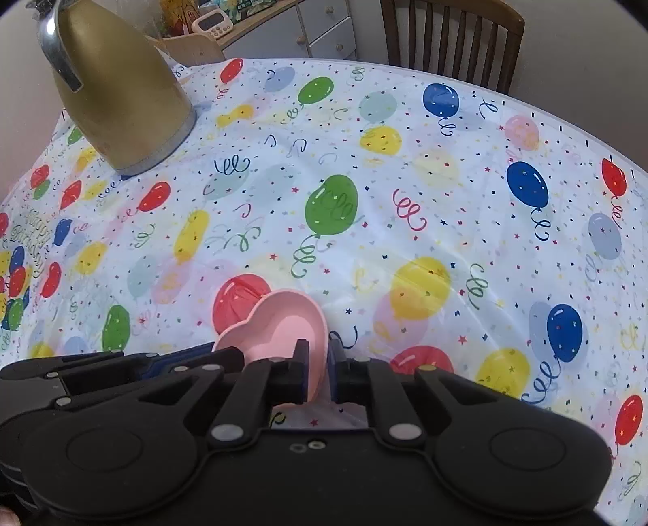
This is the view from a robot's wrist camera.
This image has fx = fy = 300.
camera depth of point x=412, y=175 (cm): 22.6
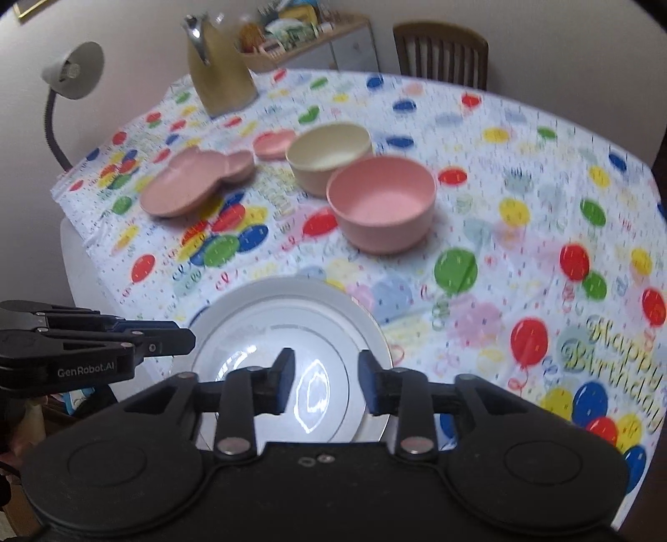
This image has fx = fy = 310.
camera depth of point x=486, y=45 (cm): 67.4
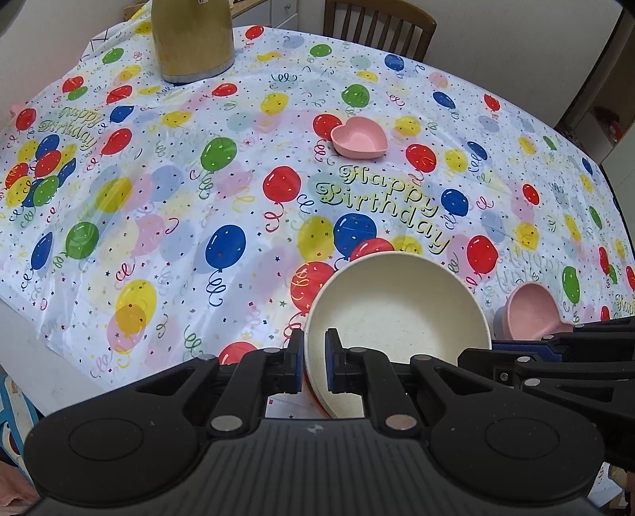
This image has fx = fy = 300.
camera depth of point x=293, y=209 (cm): 28.4
